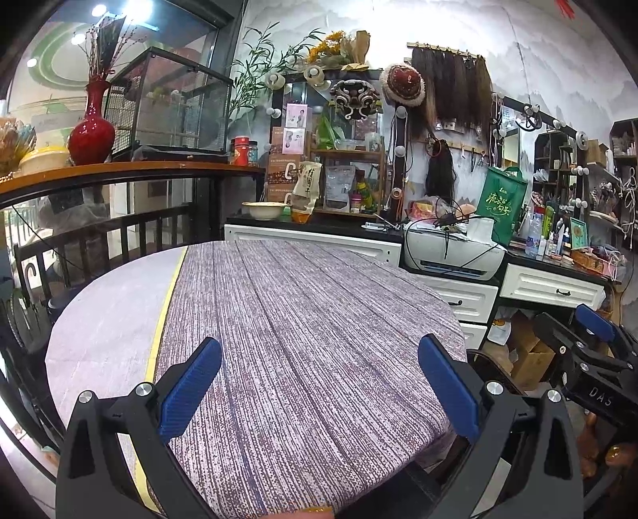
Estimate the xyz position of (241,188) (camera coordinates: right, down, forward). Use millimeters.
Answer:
(-502, -511, 1460)

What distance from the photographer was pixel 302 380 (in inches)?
9.39

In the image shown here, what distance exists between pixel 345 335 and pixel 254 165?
120.8 cm

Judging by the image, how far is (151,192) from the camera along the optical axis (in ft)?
4.031

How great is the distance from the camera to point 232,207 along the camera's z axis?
1524 mm

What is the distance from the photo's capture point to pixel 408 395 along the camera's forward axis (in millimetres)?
219

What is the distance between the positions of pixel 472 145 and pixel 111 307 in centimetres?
154.5

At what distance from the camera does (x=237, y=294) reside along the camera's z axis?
1.385ft

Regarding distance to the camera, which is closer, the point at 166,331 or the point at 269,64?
the point at 166,331

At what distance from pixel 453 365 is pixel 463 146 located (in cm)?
136.3

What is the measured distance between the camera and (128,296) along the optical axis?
0.359 metres

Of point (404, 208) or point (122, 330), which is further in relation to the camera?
point (404, 208)

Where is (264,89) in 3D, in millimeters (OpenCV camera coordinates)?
(-339, -1098, 1187)

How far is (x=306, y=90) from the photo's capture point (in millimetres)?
1121

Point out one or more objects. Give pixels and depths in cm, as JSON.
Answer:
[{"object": "striped purple tablecloth", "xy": [302, 327], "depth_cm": 33.9}]

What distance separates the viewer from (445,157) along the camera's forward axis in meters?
1.015

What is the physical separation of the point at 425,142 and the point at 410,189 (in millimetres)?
275

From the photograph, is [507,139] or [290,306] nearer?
[290,306]
